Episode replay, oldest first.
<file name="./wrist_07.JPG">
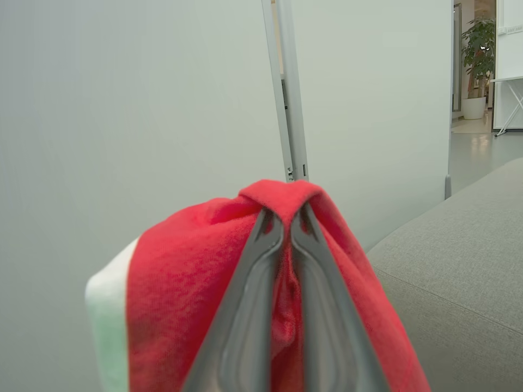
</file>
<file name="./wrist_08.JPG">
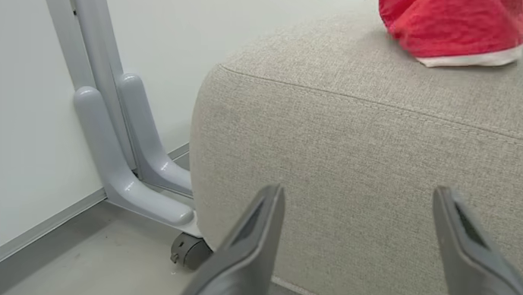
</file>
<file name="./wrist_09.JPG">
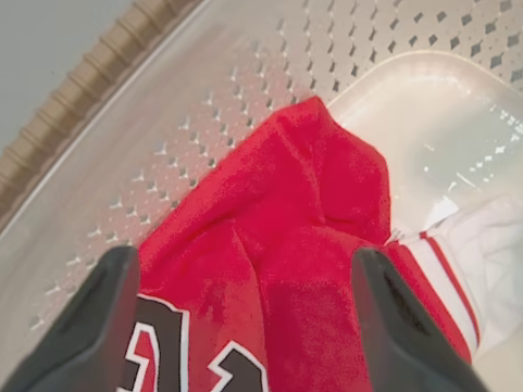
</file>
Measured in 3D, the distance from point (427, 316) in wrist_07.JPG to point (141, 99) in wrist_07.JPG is 0.618 meters.
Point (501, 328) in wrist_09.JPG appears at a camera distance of 0.233 meters.
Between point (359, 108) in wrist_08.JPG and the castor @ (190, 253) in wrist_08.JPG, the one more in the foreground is point (359, 108) in wrist_08.JPG.
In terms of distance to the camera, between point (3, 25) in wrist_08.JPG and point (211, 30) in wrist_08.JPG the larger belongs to point (211, 30) in wrist_08.JPG.
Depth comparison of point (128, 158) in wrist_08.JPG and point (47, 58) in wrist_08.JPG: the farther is point (128, 158) in wrist_08.JPG.
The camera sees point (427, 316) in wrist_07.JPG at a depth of 0.410 meters.
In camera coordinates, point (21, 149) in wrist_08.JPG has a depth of 0.517 meters.
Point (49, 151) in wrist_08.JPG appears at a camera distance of 0.545 meters.
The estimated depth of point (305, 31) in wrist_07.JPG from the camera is 0.645 meters.
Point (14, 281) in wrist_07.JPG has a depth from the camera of 0.444 meters.
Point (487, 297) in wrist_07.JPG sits 0.370 meters from the camera.
